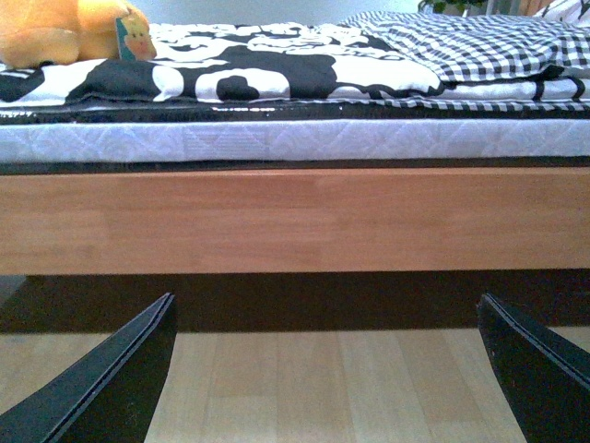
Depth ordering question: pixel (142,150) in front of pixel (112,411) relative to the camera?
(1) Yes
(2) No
2
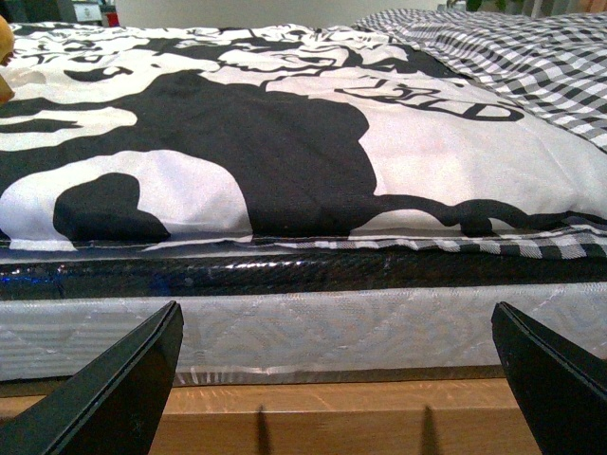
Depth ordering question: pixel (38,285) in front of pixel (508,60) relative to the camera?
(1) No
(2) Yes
2
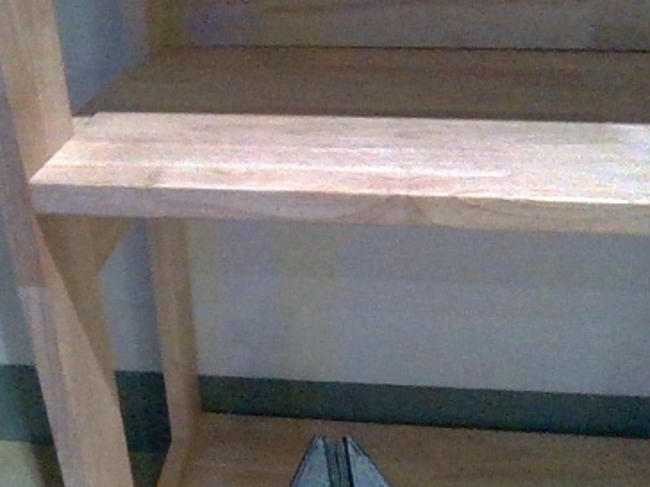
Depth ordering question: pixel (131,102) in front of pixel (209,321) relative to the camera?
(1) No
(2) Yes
2
